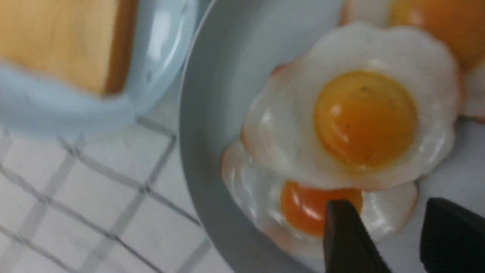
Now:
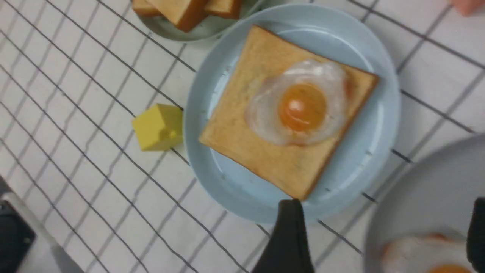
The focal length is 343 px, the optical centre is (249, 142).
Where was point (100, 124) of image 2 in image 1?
out of view
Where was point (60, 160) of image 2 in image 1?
out of view
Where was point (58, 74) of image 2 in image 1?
out of view
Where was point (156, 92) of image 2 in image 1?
out of view
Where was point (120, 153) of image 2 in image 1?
out of view
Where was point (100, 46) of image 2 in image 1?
out of view
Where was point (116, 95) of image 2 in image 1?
out of view
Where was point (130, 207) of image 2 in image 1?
out of view
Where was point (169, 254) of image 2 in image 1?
out of view
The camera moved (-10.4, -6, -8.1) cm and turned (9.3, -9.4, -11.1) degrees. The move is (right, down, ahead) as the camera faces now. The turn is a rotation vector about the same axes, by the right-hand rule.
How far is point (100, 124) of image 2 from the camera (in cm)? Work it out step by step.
Same point in image 1: out of view, so can't triangulate
Depth by eye ~ 42.3 cm
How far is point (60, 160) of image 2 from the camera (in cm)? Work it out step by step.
Same point in image 1: out of view, so can't triangulate
Depth by eye ~ 45.1 cm
